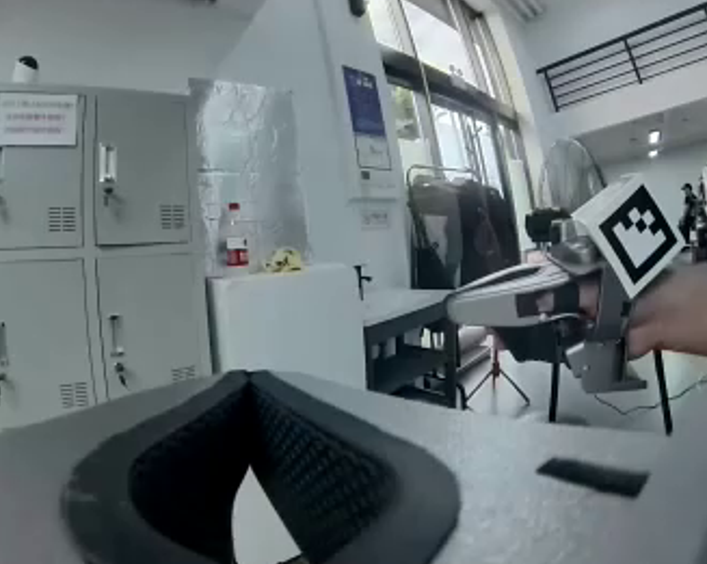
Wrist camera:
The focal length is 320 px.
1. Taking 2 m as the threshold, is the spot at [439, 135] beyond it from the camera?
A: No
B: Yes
B
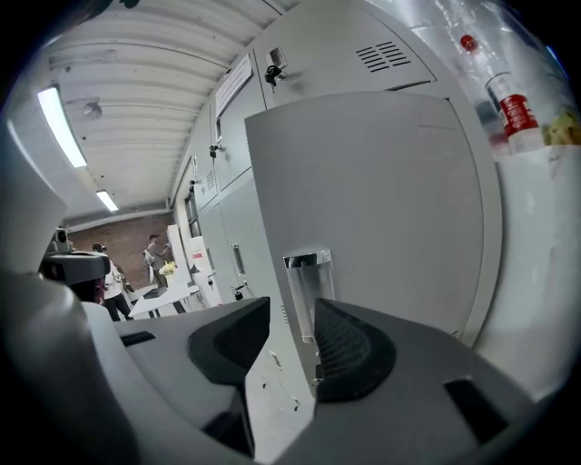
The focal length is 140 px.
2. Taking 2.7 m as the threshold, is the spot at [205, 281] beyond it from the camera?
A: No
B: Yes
A
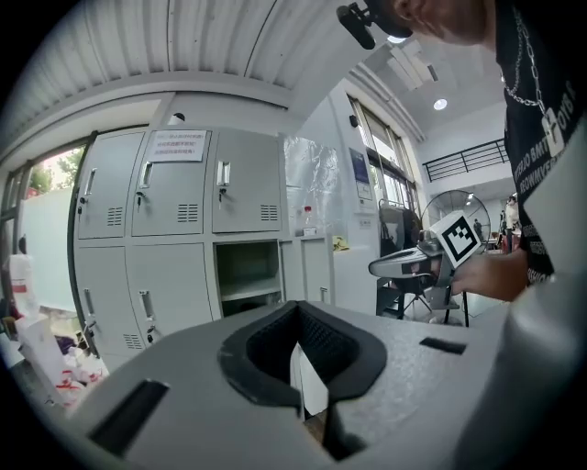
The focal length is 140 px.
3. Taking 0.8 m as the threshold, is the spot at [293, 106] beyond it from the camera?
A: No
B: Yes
B
